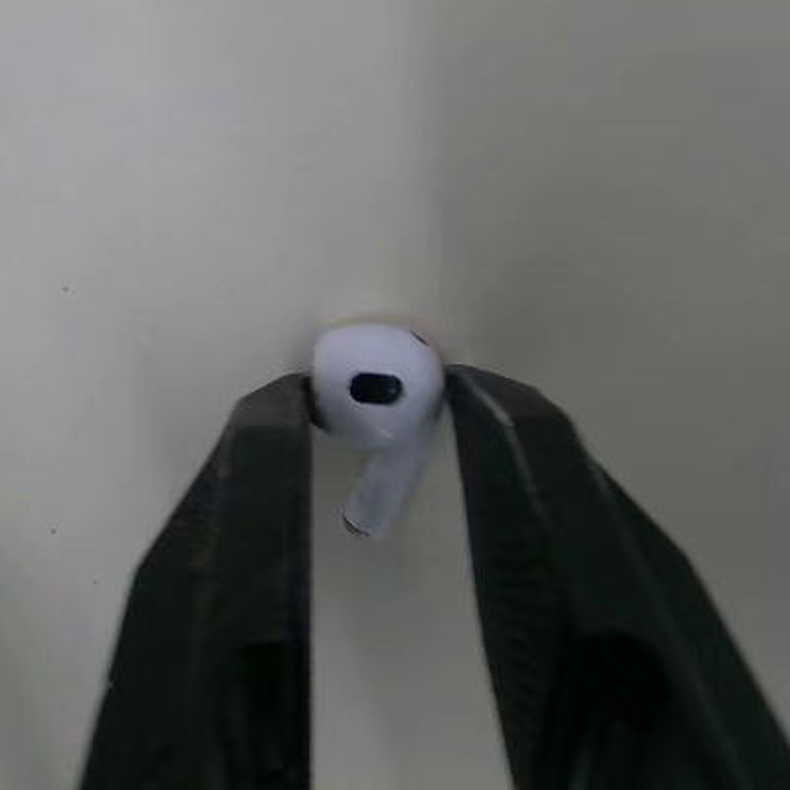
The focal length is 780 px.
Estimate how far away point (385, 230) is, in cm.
9.6
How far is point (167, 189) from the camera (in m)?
0.096
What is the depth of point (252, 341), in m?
0.102
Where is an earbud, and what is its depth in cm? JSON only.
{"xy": [375, 375], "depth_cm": 9.5}
